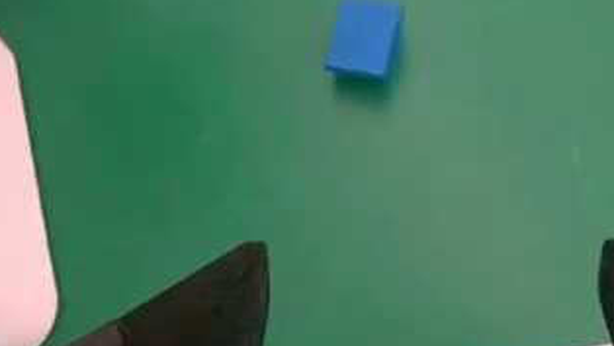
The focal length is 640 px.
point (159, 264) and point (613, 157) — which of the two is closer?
point (613, 157)

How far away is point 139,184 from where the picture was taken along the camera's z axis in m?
0.33

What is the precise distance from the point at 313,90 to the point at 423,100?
56 mm

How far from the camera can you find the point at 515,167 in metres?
0.29

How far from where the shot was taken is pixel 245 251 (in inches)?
4.06

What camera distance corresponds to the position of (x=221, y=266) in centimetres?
9.5

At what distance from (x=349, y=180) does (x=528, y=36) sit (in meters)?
0.11

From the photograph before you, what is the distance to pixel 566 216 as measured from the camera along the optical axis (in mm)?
283

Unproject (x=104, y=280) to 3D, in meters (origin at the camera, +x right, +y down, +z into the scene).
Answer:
(-0.098, 0.052, 0.323)

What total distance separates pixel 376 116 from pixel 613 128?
112mm

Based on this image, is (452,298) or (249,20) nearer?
(452,298)

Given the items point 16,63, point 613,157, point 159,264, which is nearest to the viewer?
point 613,157

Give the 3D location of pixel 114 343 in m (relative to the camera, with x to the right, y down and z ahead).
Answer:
(-0.021, 0.018, 0.071)

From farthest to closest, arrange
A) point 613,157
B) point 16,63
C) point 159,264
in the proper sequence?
point 16,63
point 159,264
point 613,157

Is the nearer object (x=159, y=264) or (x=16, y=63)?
(x=159, y=264)

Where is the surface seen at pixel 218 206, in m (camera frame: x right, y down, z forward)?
(-0.043, 0.016, 0.321)

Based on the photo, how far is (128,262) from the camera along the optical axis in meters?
0.32

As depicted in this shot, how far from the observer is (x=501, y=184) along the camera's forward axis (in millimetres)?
293

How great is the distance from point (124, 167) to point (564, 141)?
0.22 metres

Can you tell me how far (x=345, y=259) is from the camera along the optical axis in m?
0.30

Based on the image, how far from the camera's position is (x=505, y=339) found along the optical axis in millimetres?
278

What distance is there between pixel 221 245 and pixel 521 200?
5.71 inches

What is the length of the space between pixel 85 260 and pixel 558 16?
0.867ft
